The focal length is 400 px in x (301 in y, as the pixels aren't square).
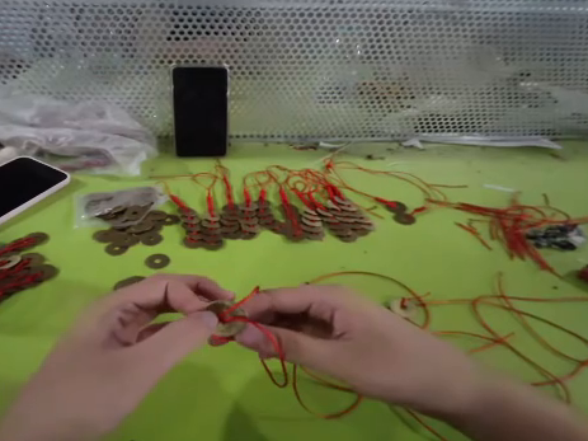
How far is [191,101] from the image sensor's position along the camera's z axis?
49.7cm

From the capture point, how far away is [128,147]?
472 millimetres

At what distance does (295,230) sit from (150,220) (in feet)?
0.52

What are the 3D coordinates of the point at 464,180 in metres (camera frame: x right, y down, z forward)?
(0.222, -0.074, 0.576)

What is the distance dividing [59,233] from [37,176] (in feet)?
0.64

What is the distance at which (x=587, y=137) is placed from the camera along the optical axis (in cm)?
77.4

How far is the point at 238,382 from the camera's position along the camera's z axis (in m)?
0.29

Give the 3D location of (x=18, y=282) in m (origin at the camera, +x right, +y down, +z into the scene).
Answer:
(-0.242, 0.073, 0.328)

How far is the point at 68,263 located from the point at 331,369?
10.74 inches

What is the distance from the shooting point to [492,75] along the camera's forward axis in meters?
0.93

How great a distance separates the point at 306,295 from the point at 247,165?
36.5cm

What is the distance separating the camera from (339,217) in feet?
1.55

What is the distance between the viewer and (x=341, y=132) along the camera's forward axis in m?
0.67

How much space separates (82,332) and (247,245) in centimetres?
24.2

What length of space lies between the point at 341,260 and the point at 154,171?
283mm

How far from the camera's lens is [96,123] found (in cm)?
48.1

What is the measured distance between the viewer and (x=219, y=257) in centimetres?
39.3

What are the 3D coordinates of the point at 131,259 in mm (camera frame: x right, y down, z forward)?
(-157, 51, 373)
